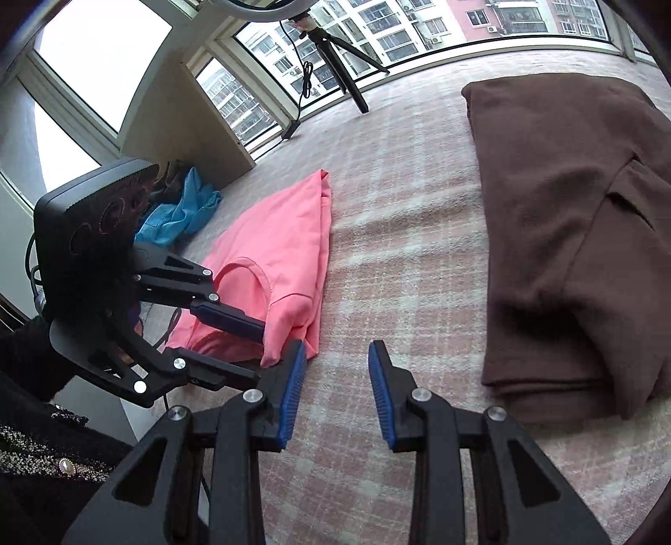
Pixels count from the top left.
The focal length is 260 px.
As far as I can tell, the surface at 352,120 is 38.1cm from the camera.
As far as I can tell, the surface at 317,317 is 19.1cm from the camera.
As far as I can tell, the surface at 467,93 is 17.9cm from the camera.
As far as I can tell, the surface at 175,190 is 54.3cm from the camera.
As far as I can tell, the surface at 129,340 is 11.0cm from the camera.
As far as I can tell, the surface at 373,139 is 29.9cm from the camera.
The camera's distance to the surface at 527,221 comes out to 9.9cm.
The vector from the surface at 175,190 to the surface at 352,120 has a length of 47.1cm.
